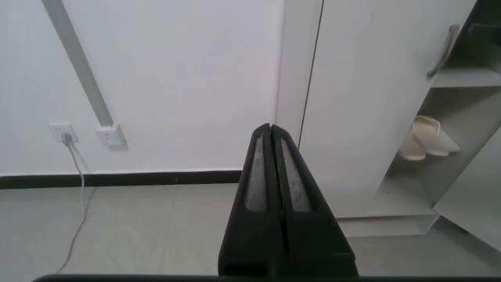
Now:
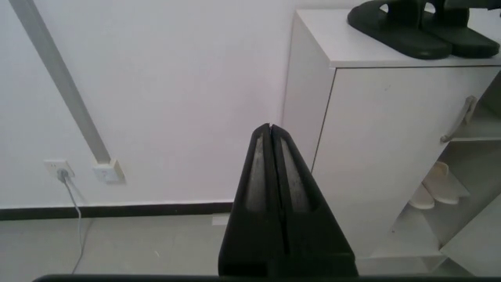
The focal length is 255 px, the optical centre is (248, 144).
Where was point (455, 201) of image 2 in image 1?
[446, 153]
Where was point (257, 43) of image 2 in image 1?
[255, 0]
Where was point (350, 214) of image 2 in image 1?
[344, 161]
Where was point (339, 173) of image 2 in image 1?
[332, 110]
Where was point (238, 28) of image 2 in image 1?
out of view
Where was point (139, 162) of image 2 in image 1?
[141, 126]
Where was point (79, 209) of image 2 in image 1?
[83, 177]
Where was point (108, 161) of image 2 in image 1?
[110, 124]
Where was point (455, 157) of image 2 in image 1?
[445, 115]
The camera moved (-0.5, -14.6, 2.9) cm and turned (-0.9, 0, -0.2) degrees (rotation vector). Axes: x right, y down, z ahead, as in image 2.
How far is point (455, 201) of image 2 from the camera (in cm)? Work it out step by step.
Same point in image 1: (446, 153)
Lens distortion: too large to triangulate
Estimated depth ≈ 72.9 cm
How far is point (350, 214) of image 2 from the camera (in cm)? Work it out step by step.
Same point in image 1: (344, 161)
Lens distortion: small
With the camera's turn undone = (344, 161) rotated by (0.9, 0, 0.2) degrees = (344, 157)
Disparity in y = 157 - 214 = -57 px
Pixels from centre = 157 - 144 = 13 px
Depth = (focal length * move down - pixels from centre * move ahead) / disparity = (255 * (-14.6) - 13 * 2.9) / (-57) = (-3723 - 37.7) / (-57) = -3760.7 / (-57) = 66.0 cm
